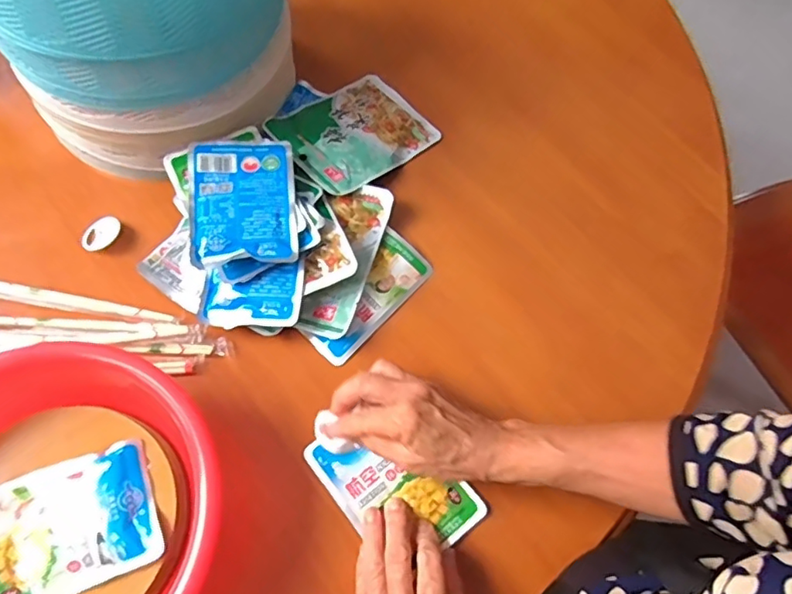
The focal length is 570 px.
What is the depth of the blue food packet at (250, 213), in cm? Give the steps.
Endpoints: (212, 142), (212, 267)
Real size ≈ 10.6 cm
Size in the image = 267 − 142 = 125 px
Distance = focal length × real size ÷ size in the image = 570 × 10.6 ÷ 125 = 48.3 cm
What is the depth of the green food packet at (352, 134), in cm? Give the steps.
Endpoints: (264, 125), (441, 137)
Real size ≈ 17.7 cm
Size in the image = √((441 − 264)² + (137 − 125)²) = 177 px
Distance = focal length × real size ÷ size in the image = 570 × 17.7 ÷ 177 = 57.0 cm
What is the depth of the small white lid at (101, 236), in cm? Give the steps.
Endpoints: (85, 250), (117, 218)
Real size ≈ 4.1 cm
Size in the image = √((117 − 85)² + (250 − 218)²) = 45 px
Distance = focal length × real size ÷ size in the image = 570 × 4.1 ÷ 45 = 51.9 cm
